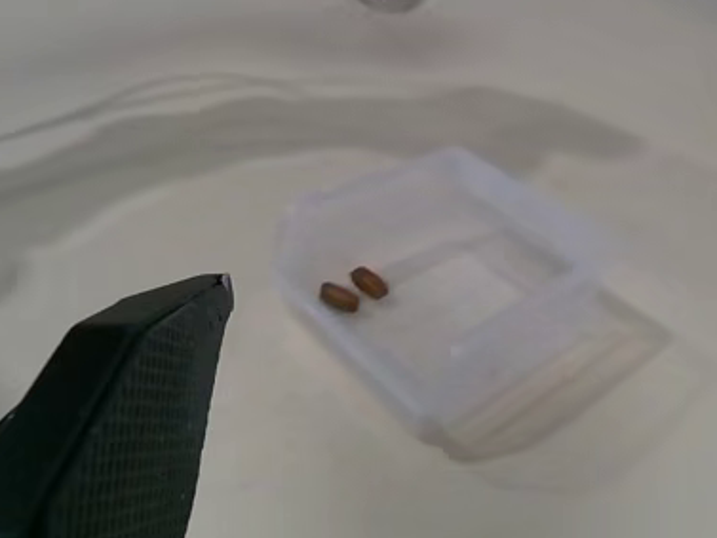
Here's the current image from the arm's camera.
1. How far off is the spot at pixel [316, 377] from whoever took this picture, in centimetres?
Depth: 31.1 centimetres.
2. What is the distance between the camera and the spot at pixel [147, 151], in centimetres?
Looks like 44.8 centimetres.
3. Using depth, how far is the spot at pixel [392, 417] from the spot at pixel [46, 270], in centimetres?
Around 18.3 centimetres, point to point.
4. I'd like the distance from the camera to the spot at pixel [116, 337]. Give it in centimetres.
It's roughly 7.7 centimetres from the lens.
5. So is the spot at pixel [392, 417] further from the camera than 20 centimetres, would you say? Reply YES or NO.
YES
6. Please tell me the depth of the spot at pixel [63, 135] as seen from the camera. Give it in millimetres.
It's 461 millimetres away.
